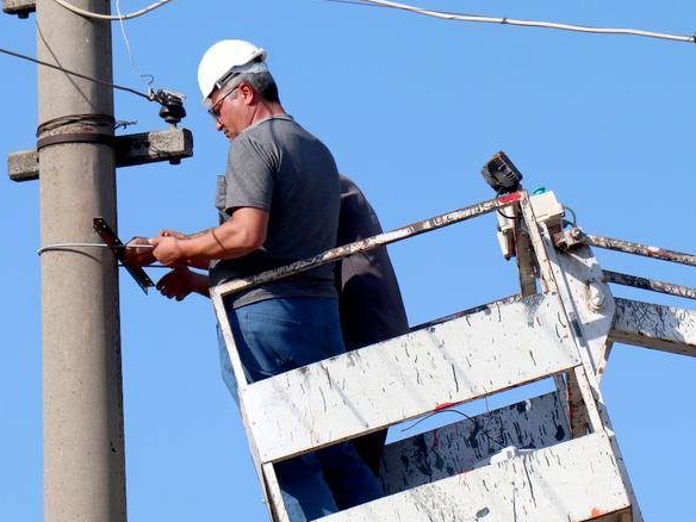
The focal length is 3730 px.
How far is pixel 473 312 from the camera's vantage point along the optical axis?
13.7 meters

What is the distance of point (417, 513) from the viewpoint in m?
13.2

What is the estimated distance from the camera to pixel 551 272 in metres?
14.0

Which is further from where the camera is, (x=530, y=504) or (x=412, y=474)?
(x=412, y=474)

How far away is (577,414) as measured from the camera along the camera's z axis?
14.5 meters

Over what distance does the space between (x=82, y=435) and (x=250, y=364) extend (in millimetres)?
713

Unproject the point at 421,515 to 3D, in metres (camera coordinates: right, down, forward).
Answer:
(0.26, 0.90, 13.21)

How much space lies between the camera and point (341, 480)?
47.9 ft

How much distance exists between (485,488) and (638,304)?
1750 millimetres

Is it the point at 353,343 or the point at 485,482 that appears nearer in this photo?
the point at 485,482

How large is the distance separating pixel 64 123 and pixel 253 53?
2.73ft

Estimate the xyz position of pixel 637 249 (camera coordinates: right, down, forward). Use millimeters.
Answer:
(1130, -44, 14622)

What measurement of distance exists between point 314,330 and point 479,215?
2.63ft

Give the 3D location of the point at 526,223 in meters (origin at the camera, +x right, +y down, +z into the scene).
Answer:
(0.67, -0.14, 14.16)

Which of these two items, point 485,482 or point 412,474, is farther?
point 412,474

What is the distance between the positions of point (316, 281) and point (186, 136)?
1.29 meters

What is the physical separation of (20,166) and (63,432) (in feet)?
4.99

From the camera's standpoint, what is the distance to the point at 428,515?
13.2 m

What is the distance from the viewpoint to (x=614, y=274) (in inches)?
577

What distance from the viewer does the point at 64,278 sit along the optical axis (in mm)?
14771

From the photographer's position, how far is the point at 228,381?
1425cm
